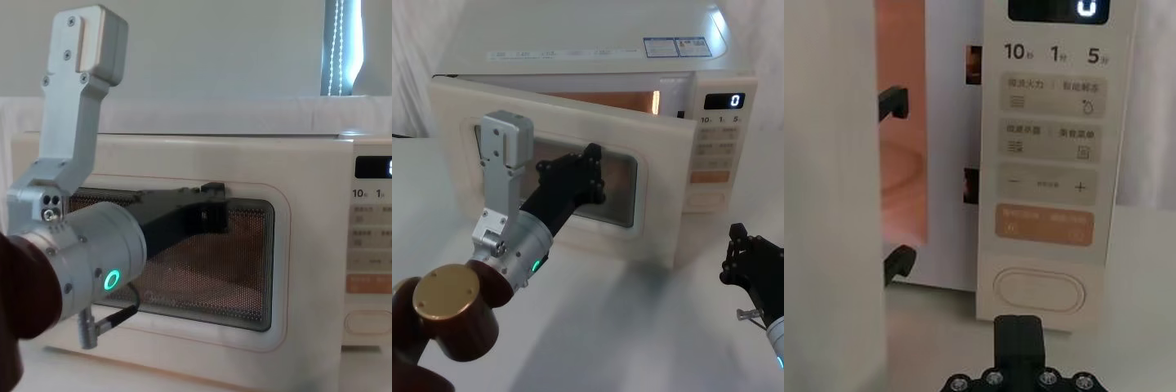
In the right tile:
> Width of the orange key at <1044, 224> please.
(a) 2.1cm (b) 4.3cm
(a)
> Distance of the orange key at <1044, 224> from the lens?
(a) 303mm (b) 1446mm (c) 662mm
(a)
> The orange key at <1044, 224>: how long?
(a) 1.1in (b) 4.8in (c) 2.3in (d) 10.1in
(c)
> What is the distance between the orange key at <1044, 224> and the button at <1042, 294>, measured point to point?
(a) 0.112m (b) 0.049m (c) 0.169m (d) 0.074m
(b)
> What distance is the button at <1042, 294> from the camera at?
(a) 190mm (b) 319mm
(b)
